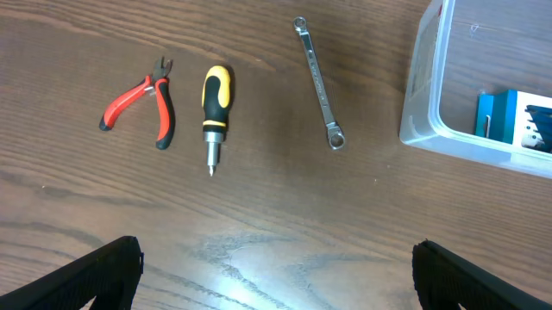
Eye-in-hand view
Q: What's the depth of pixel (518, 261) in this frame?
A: Approximately 0.29 metres.
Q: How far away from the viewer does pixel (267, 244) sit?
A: About 0.30 metres from the camera.
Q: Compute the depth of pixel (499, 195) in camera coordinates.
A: I'd estimate 0.30 metres.
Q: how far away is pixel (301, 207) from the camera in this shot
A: Pixel (301, 207) sits about 0.31 metres away.
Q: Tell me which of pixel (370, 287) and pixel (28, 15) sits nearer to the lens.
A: It looks like pixel (370, 287) is nearer.
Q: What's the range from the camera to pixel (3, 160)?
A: It's roughly 0.32 metres from the lens.
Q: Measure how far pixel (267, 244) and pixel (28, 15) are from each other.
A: Roughly 0.41 metres in a straight line.
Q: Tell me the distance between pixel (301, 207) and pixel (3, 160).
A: Estimated: 0.35 metres.
